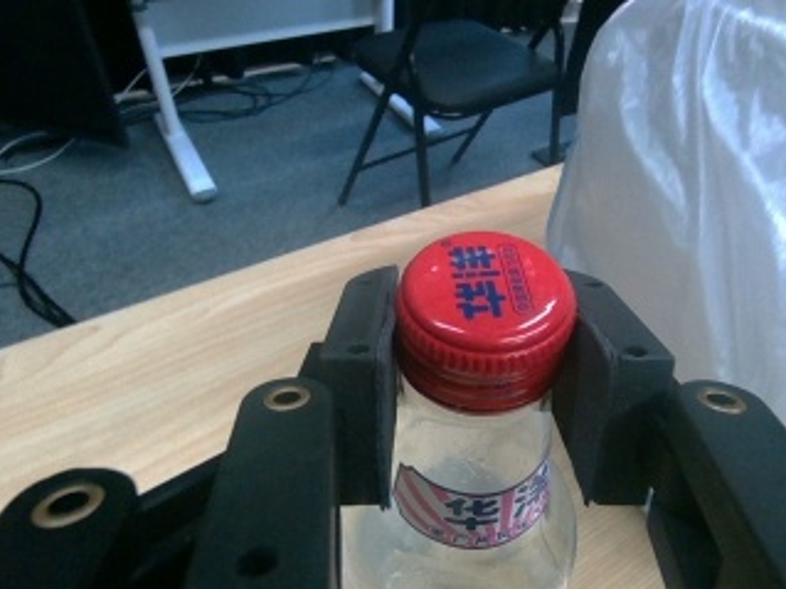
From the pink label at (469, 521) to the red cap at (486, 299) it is 4.1 cm.
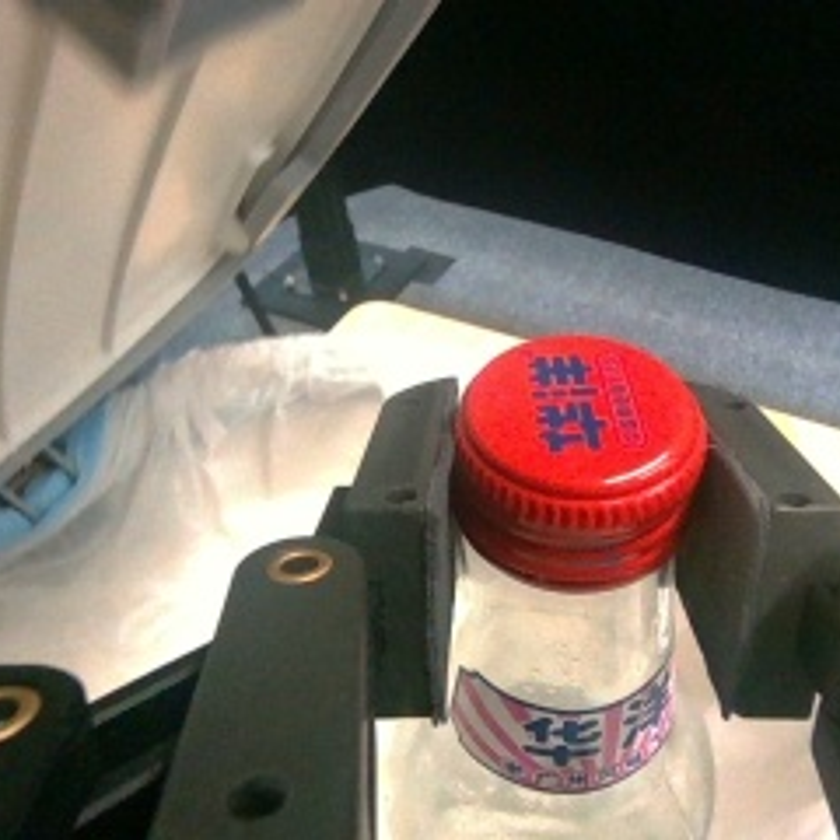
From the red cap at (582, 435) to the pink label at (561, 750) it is 4.2 cm.
